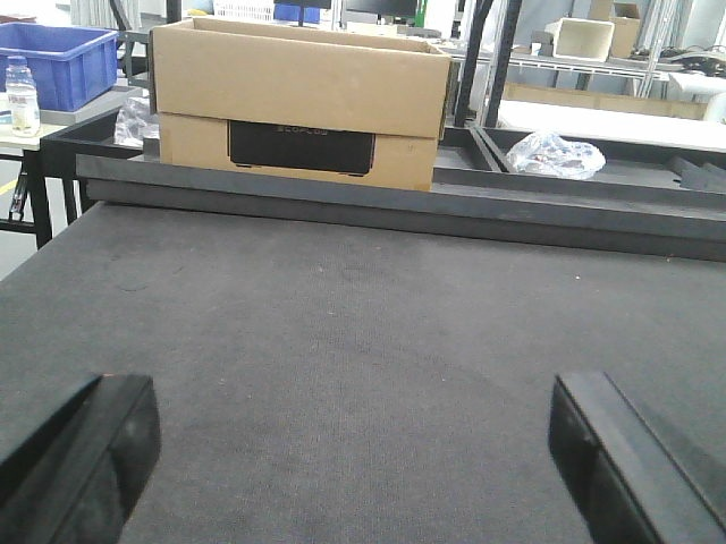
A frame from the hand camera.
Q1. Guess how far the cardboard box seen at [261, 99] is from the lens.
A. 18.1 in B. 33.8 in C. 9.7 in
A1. B.

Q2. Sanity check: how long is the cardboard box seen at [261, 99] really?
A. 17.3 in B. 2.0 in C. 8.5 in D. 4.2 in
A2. A.

